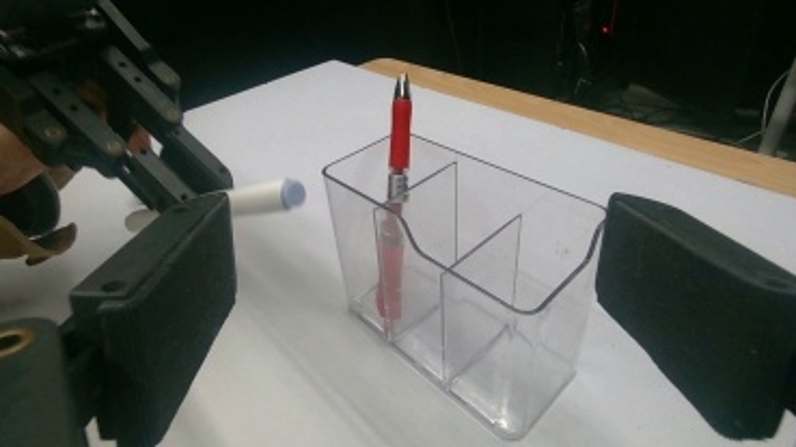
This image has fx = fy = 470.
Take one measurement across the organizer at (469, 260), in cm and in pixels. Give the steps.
True size ~ 11.2 cm
Edge pixels: (414, 363), (489, 166)
Size in pixels = sqrt((489 - 414)**2 + (363 - 166)**2) = 211 px
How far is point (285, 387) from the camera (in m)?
0.253
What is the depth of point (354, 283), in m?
0.272
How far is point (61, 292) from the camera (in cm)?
33.6
